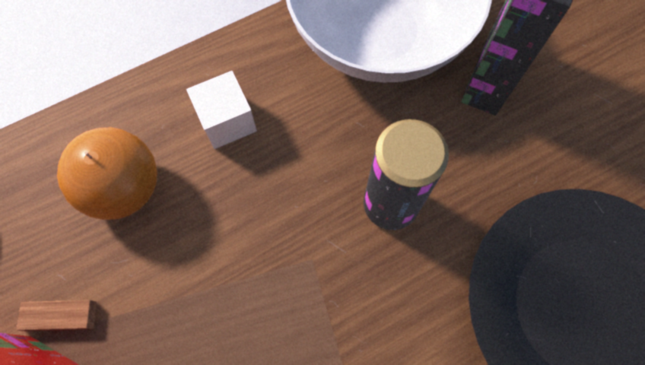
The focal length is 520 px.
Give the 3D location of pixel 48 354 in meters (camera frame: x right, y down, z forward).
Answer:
(-0.226, 0.142, 0.433)

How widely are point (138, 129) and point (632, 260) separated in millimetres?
489

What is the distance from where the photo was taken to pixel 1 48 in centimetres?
162.6

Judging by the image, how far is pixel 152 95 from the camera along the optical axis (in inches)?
21.42

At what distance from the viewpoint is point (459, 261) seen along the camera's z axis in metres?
0.486

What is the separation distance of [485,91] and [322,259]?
22.5 cm

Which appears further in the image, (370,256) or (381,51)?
(381,51)

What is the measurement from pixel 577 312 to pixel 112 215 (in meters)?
0.419

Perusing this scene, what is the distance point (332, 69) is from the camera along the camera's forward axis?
55.4cm

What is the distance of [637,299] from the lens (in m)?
0.470

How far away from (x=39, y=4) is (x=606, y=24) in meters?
1.695

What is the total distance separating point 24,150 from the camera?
0.524 m

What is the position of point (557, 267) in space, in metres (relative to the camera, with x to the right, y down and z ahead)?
(0.215, 0.078, 0.480)

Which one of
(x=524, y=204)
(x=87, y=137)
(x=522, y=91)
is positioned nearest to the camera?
(x=87, y=137)

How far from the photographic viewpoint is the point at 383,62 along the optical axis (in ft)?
1.807

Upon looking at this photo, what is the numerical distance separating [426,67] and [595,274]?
244 mm

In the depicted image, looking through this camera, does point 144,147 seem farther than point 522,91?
No

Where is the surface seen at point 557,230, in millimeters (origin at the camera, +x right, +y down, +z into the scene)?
(218, 44, 487)

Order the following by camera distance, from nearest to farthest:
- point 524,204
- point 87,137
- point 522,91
point 87,137, point 524,204, point 522,91

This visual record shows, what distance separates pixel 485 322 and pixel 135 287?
313 millimetres

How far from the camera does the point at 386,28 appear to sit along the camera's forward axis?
566mm

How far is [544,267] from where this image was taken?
1.574 ft
